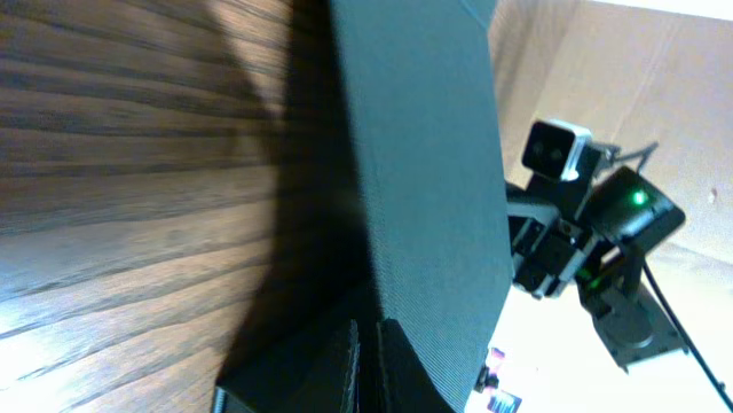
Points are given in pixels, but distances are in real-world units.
What's the spatial distance between the point at <183, 233> and the point at <9, 215>?
Answer: Estimated: 37 millimetres.
What's the as-the-crow-flies distance from the point at <116, 223> to the point at <243, 235>?
Answer: About 42 millimetres, straight-line.
Distance from the point at <111, 392> to the point at <175, 148>?
Answer: Close to 67 millimetres.
Estimate depth: the point at <608, 140>.
Answer: Maybe 765 millimetres.
For the point at <175, 148> and the point at <243, 235>, whose distance to the camera is larger?
Answer: The point at <243, 235> is more distant.
